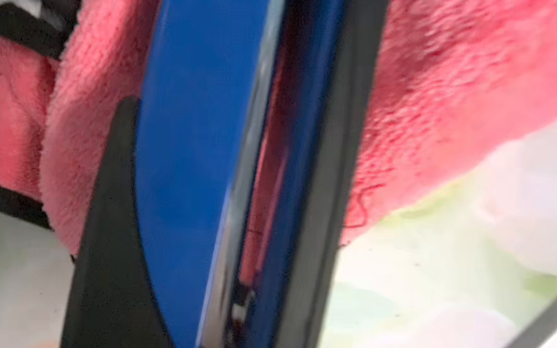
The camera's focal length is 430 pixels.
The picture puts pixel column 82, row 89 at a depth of 8.8 centimeters.
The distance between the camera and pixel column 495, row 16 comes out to 9.9 centimeters.
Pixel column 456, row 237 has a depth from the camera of 16.5 centimeters.
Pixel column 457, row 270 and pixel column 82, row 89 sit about 13.6 centimeters from each other.
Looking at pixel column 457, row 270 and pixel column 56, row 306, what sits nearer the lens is pixel column 56, row 306.
